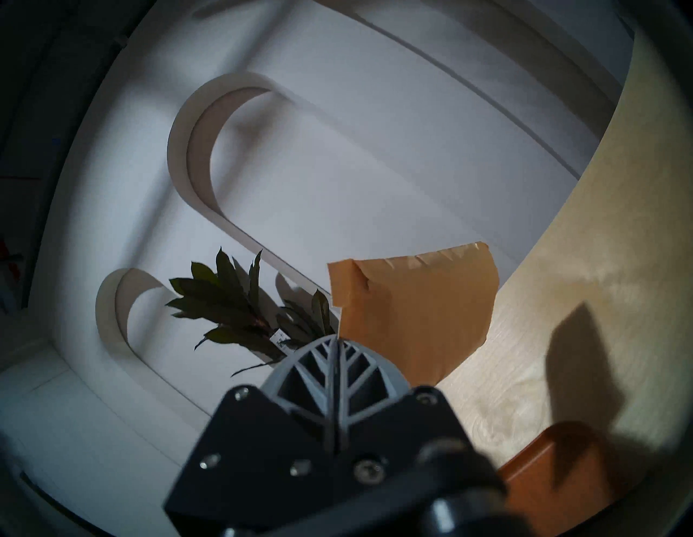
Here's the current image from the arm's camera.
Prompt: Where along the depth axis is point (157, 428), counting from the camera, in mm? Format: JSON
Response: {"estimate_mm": 1559}

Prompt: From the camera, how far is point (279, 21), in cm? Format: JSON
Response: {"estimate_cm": 117.5}

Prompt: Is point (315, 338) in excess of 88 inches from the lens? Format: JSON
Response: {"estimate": false}

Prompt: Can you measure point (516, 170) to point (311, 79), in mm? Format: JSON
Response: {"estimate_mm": 1096}

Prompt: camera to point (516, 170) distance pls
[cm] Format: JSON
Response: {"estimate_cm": 117.8}

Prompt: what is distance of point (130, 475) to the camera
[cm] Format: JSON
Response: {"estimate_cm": 124.8}

